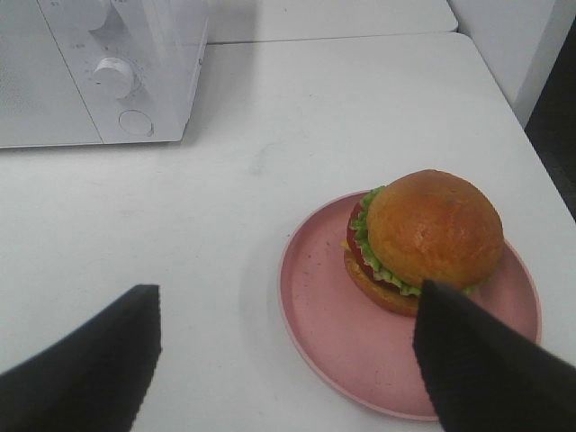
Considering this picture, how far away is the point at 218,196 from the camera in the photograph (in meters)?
0.486

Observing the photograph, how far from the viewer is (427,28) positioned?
2.281 ft

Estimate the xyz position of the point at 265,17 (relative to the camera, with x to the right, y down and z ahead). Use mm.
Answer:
(-37, -296, 738)

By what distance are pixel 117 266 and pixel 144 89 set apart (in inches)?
7.23

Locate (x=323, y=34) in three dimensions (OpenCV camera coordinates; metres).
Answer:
(0.055, -0.253, 0.696)

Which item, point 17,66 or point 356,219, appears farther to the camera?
point 17,66

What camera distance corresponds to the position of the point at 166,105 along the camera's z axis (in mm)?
487

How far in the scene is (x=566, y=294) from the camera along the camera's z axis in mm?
394

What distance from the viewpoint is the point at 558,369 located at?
77 millimetres

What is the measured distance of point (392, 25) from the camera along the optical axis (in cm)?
70.5

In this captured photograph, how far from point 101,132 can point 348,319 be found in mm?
345

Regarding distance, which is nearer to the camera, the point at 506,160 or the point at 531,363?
the point at 531,363

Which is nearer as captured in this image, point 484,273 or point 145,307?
point 145,307

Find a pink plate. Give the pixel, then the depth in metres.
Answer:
[333, 334], 0.371 metres

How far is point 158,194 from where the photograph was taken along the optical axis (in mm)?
491

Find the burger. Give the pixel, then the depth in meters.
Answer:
[432, 229], 0.322 meters

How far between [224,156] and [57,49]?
0.645 ft

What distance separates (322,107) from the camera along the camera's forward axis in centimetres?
58.0
